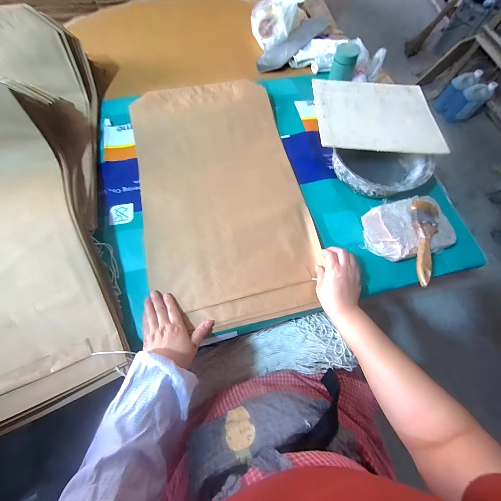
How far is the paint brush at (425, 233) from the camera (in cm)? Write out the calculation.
Edges: (418, 198), (426, 286)
Real span parallel to the image plane ≈ 16.6 cm
Span in the image = √((426 - 418)² + (286 - 198)²) = 88 px
Focal length ≈ 220 px
Distance from the camera = focal length × real span / span in the image = 220 × 16.6 / 88 = 41.5 cm
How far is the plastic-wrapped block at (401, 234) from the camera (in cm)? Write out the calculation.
Edges: (364, 244), (451, 224)
Real span parallel to the image plane ≈ 18.4 cm
Span in the image = √((451 - 364)² + (244 - 224)²) = 89 px
Distance from the camera = focal length × real span / span in the image = 220 × 18.4 / 89 = 45.5 cm
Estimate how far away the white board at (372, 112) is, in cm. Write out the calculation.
Edges: (312, 79), (449, 152)
Real span parallel to the image plane ≈ 36.5 cm
Span in the image = √((449 - 312)² + (152 - 79)²) = 155 px
Distance from the camera = focal length × real span / span in the image = 220 × 36.5 / 155 = 51.8 cm
